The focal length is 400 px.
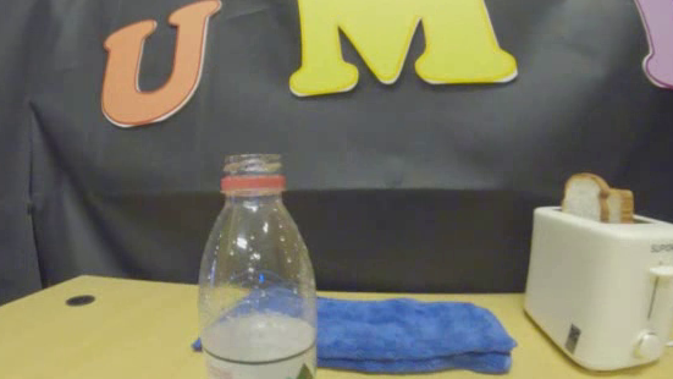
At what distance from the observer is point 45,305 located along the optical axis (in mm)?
523

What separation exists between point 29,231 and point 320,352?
86.6 cm

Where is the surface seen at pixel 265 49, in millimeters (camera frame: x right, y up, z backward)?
(-109, 270, -612)

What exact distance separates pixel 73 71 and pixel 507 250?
1.020 m

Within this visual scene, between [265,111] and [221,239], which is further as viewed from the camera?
[265,111]

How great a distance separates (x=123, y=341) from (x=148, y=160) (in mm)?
398

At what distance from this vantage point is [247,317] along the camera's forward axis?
0.162 metres

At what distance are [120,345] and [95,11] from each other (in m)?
0.922

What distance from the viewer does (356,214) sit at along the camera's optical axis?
1.862ft

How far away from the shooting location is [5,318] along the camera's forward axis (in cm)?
44.2

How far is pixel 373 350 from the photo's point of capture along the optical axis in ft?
1.228

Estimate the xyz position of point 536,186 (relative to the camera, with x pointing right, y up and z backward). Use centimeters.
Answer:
(28.0, 1.5, -49.5)

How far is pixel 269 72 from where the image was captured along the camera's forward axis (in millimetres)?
607

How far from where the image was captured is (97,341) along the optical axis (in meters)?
0.398

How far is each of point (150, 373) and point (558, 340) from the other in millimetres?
462

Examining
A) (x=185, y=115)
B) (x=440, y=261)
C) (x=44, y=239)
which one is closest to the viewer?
(x=440, y=261)

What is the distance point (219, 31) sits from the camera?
2.105 feet

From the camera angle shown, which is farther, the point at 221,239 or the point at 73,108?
the point at 73,108

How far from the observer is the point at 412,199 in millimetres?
542

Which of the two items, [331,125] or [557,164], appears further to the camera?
[331,125]

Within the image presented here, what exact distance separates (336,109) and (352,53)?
0.348 ft

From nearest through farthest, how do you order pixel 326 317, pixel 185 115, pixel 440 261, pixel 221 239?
1. pixel 221 239
2. pixel 326 317
3. pixel 440 261
4. pixel 185 115

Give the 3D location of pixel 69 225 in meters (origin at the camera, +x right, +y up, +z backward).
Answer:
(-0.626, -0.075, -0.760)
